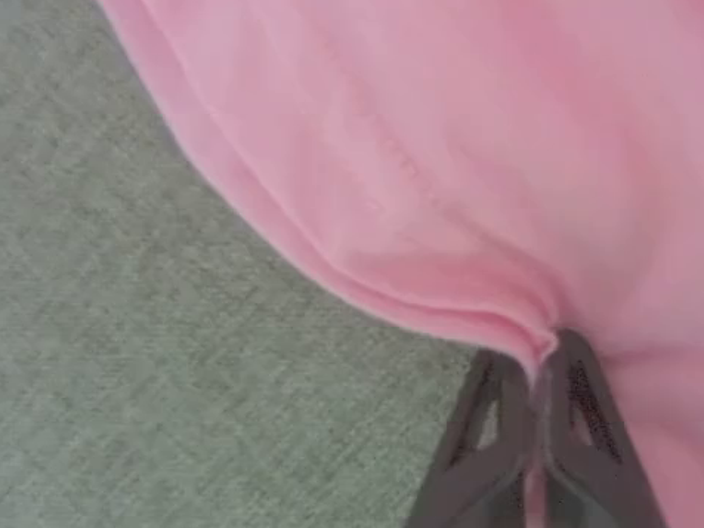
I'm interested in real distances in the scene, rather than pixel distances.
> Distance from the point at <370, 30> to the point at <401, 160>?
2.0 cm
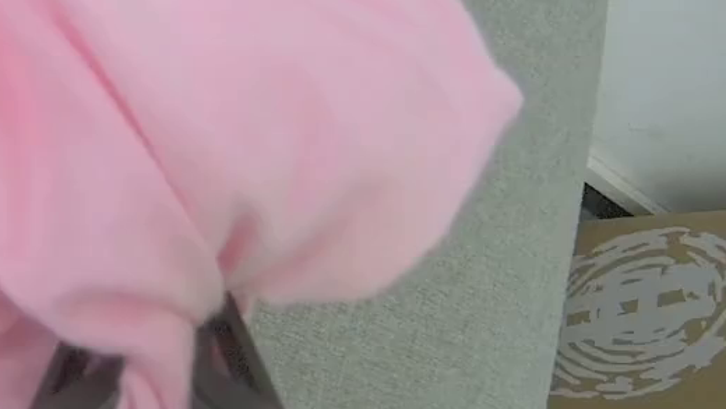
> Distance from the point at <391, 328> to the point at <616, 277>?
58.4 cm
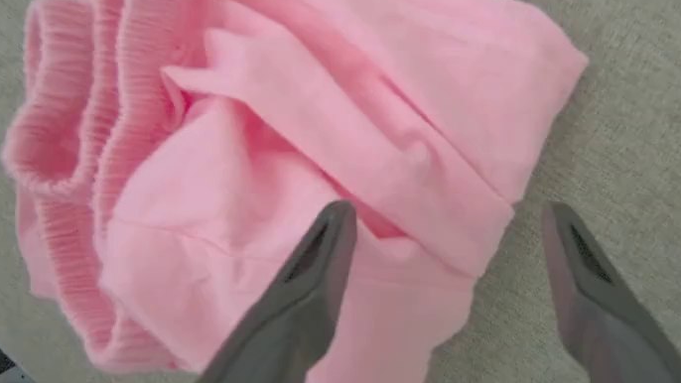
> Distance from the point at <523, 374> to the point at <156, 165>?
12.4 cm
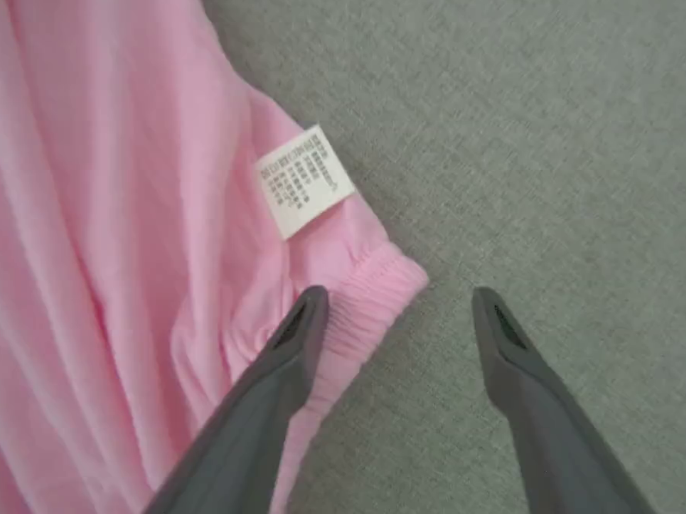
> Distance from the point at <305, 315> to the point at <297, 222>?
3.1 cm
